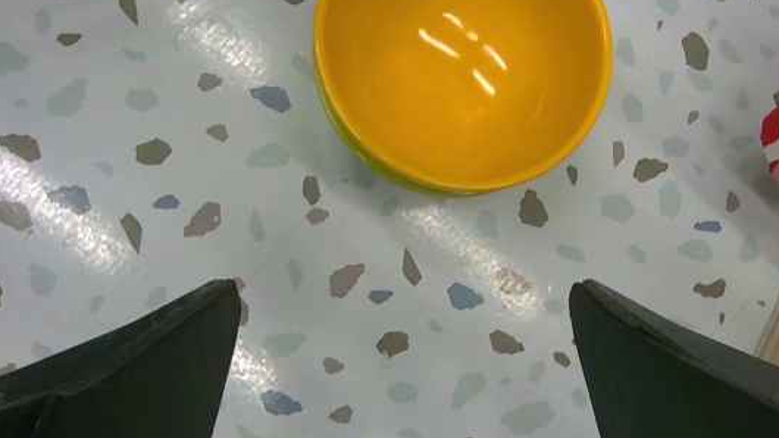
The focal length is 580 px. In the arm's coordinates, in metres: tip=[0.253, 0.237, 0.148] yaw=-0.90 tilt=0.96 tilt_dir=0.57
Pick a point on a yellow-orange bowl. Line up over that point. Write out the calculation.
Yellow-orange bowl: at (462, 40)
Going straight down, the gripper lands at: (364, 283)
Error right in the image ≈ 0.040 m
Error up in the image ≈ 0.108 m
Image right, in the arm's axes = (cos(yaw), sin(yaw)) = (cos(-0.90), sin(-0.90)) = (0.622, -0.783)
Image up, in the arm's axes = (-sin(yaw), cos(yaw)) = (0.783, 0.622)
Move = error right × image right + error up × image up = 0.040 × (0.622, -0.783) + 0.108 × (0.783, 0.622) = (0.109, 0.036) m
New position = tip + move = (0.253, 0.237) + (0.109, 0.036) = (0.362, 0.273) m
Distance to move = √(0.109² + 0.036²) = 0.115 m
Lined up to begin with (within 0.02 m)? 0.115 ≥ 0.02, so no
